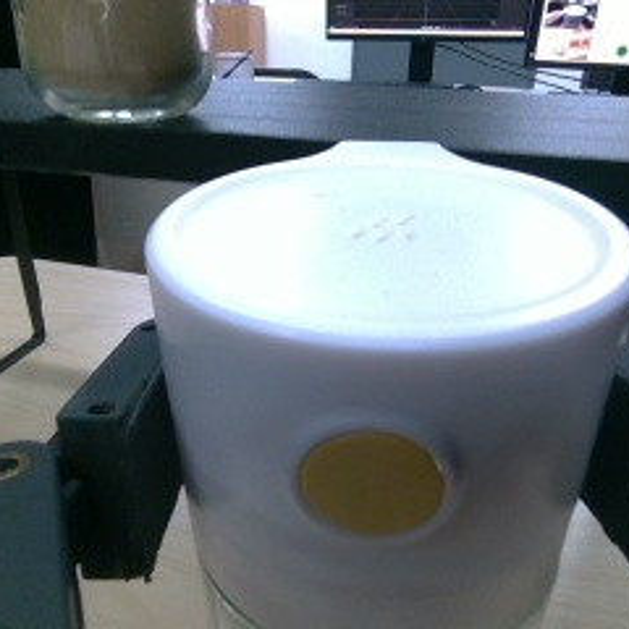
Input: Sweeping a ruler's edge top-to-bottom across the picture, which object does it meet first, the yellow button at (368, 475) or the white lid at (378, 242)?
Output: the white lid
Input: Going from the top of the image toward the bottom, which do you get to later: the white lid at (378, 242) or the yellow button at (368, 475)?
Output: the yellow button
